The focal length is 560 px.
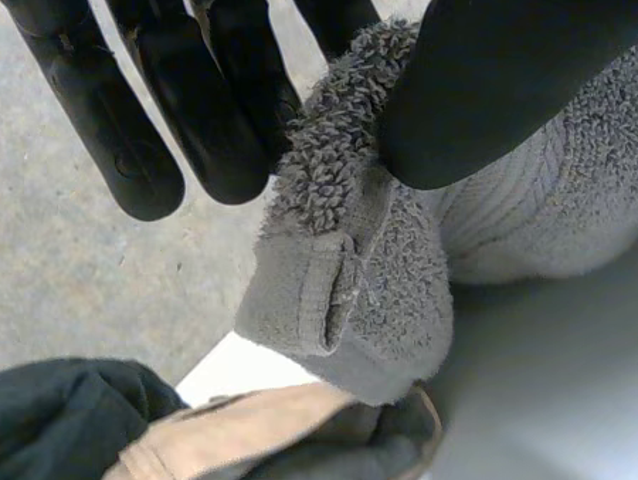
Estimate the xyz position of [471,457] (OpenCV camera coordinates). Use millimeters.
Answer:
(72, 103, 271)

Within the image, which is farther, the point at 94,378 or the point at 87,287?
the point at 87,287

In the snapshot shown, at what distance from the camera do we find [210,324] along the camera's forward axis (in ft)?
2.19

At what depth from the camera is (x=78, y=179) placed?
606 mm

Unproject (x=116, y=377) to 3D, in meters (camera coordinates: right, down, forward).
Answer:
(-0.112, 0.075, 0.307)

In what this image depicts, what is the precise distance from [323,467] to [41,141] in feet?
1.60

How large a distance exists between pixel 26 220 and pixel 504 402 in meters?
0.52

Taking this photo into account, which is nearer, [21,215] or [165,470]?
[165,470]

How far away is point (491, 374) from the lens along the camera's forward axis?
0.989 ft

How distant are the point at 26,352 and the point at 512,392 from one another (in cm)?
52.9

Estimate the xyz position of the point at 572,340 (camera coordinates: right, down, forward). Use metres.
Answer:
(0.127, 0.050, 0.287)

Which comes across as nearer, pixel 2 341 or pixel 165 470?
pixel 165 470

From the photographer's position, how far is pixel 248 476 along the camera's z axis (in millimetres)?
277

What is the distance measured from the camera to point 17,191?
587mm

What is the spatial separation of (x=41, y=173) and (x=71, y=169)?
3.1 centimetres

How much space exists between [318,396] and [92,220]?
42.7 centimetres

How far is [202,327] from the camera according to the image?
26.22 inches

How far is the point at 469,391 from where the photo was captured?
0.986 ft

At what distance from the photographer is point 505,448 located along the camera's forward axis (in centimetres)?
26.4

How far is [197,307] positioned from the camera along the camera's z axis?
0.66 metres

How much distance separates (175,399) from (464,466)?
20.7cm
